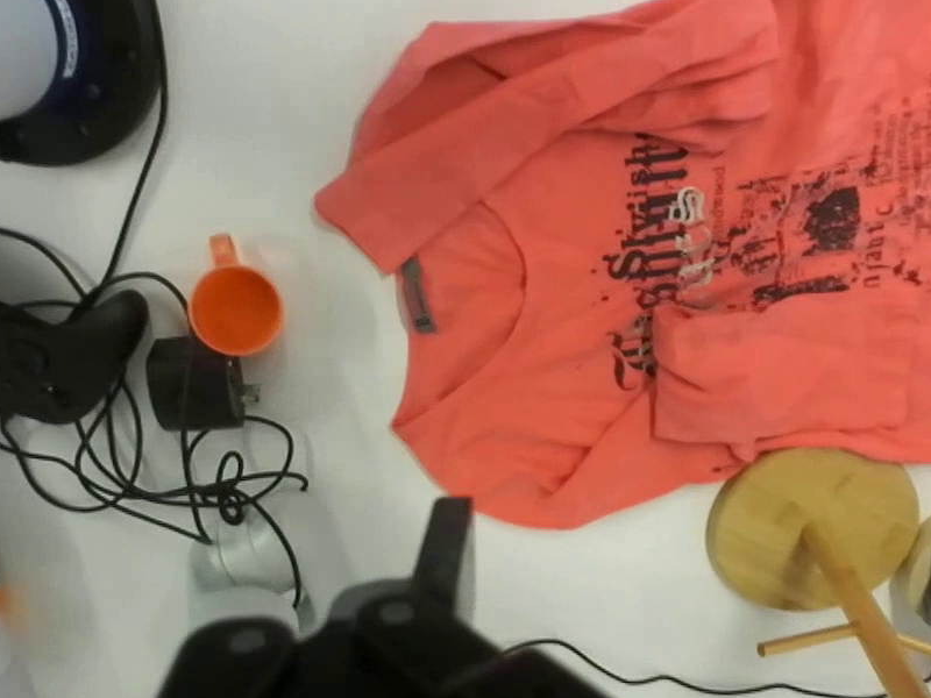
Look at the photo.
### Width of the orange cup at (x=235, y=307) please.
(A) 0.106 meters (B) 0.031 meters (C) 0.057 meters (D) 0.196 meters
C

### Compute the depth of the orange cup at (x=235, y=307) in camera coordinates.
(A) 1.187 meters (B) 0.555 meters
B

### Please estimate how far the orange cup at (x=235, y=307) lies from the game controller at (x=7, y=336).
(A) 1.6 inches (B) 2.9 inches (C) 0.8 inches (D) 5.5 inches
D

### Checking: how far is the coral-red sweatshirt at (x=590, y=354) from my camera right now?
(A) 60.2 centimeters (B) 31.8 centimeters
A

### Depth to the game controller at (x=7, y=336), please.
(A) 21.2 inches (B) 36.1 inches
A

